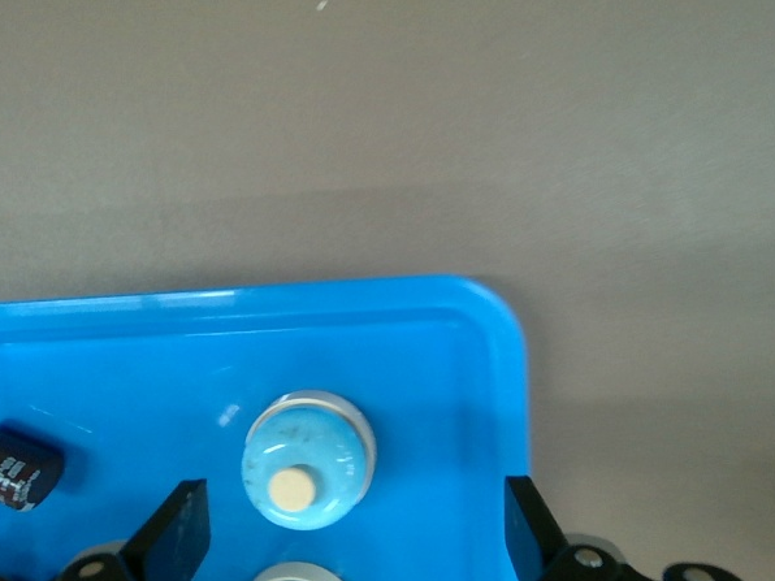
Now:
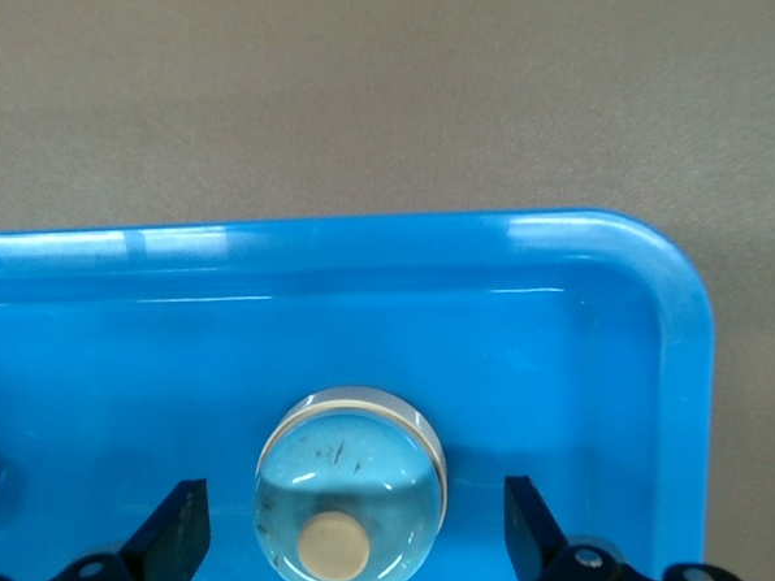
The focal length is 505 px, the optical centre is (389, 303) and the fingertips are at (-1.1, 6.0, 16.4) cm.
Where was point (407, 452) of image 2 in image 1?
[338, 428]
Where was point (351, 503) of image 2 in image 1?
[303, 462]
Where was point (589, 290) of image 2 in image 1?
[454, 322]
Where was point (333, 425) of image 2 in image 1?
[292, 415]
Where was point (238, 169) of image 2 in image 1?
[230, 247]
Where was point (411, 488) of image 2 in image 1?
[341, 449]
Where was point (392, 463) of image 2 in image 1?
[328, 435]
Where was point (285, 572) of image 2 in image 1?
[264, 509]
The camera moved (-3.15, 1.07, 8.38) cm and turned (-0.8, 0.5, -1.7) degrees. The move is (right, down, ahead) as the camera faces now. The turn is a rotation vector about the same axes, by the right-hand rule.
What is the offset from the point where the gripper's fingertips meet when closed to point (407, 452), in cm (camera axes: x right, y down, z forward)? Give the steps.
In image 1: (338, 428)
Lens distortion: small
Corrected for the turn = (338, 428) rotated by (0.8, -0.5, 1.7) degrees = (330, 419)
Shift in x = 330 - 407 = -77 px
Pixels from centre = 330 - 389 = -59 px
Depth = (focal length × move right - pixels from centre × move ahead) / shift = (505 × (-3.15) - (-59) × 8.38) / (-77) = (-1590.75 - (-494.42)) / (-77) = -1096.33 / (-77) = 14.2 cm
Right of the camera = (x - centre x) × depth / focal length = (407 - 389) × 14.2 / 505 = 0.5 cm
Down from the camera = (y - centre y) × depth / focal length = (452 - 303) × 14.2 / 505 = 4.2 cm
From the fingertips = (right, down, depth) - fingertips = (0.5, 4.2, 14.2) - (-1.1, 6.0, 16.4) = (1.6, -1.8, -2.2) cm
Is that point where the fingertips would close? no
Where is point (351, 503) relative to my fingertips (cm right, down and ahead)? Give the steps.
In image 1: (303, 462)
Lens distortion: small
Corrected for the turn = (303, 462) rotated by (0.8, -0.5, 1.7) degrees = (294, 452)
Shift in x = 294 - 351 = -57 px
Pixels from centre = 294 - 389 = -95 px
Depth = (focal length × move right - pixels from centre × move ahead) / shift = (505 × (-3.15) - (-95) × 8.38) / (-57) = (-1590.75 - (-796.1)) / (-57) = -794.65 / (-57) = 13.9 cm
Right of the camera = (x - centre x) × depth / focal length = (351 - 389) × 13.9 / 505 = -1.0 cm
Down from the camera = (y - centre y) × depth / focal length = (503 - 303) × 13.9 / 505 = 5.5 cm
From the fingertips = (right, down, depth) - fingertips = (-1.0, 5.5, 13.9) - (-1.1, 6.0, 16.4) = (0.1, -0.5, -2.5) cm
Is that point where the fingertips would close? yes
